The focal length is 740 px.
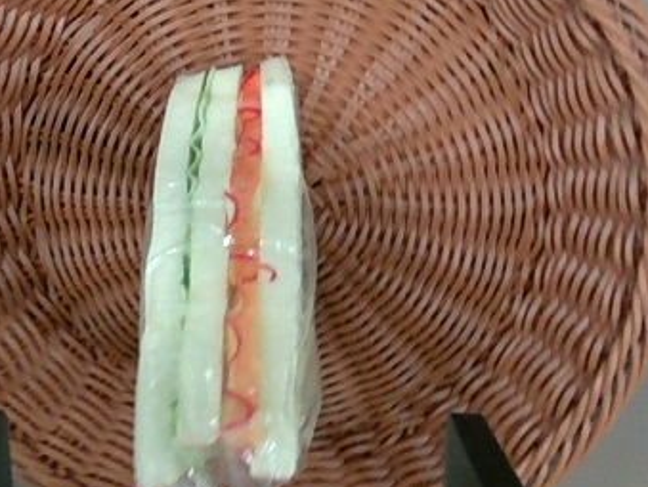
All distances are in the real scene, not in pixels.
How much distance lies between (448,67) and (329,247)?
0.087 meters

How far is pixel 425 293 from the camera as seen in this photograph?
0.313 meters

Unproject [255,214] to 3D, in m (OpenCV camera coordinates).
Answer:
(-0.022, -0.009, 0.237)

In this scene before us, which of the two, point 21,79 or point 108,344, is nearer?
point 21,79

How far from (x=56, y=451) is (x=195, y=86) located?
0.159 m

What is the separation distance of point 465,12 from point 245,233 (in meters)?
0.130

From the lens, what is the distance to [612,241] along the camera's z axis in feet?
0.906

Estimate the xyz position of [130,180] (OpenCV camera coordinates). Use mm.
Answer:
(-80, -26, 304)

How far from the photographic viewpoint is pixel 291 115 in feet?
0.833

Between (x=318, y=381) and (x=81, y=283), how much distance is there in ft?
0.375

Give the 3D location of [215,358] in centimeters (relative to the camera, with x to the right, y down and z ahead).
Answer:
(-3.2, 3.3, 21.8)

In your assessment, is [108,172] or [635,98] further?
[108,172]

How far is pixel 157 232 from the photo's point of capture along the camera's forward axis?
23.9 cm

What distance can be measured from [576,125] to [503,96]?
30 millimetres

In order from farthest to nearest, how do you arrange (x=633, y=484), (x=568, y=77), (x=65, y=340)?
(x=633, y=484) → (x=65, y=340) → (x=568, y=77)

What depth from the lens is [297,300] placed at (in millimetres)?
232

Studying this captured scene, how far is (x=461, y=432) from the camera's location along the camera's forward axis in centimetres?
13.9

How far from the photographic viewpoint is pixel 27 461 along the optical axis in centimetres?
29.5

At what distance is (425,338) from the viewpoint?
319 mm

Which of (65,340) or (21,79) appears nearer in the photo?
(21,79)

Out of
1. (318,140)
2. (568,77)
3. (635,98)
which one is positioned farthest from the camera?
(318,140)

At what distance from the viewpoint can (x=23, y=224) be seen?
311 mm

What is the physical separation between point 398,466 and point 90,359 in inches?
5.53
